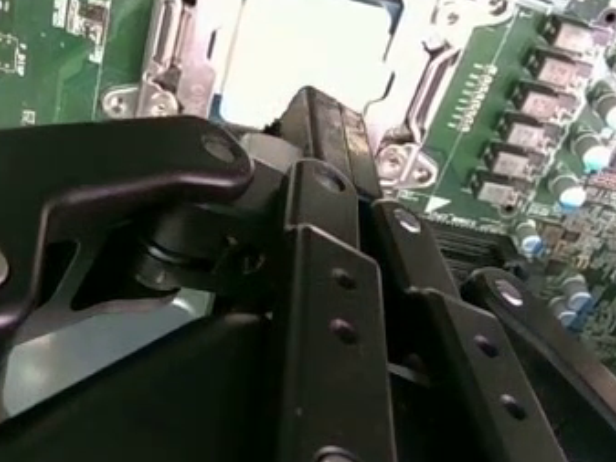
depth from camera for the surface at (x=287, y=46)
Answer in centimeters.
About 19.2 cm.
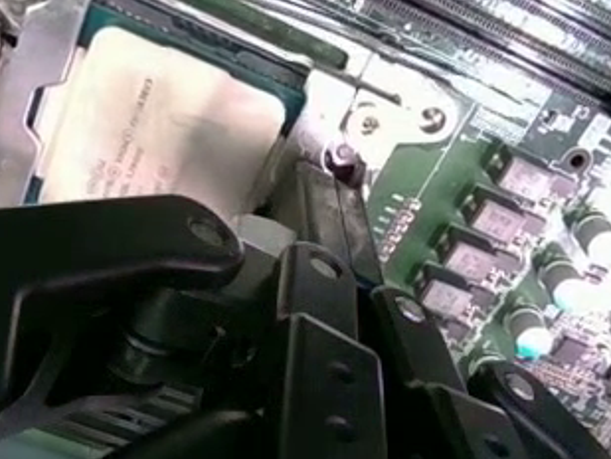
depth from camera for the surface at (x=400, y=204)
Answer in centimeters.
About 17.0 cm.
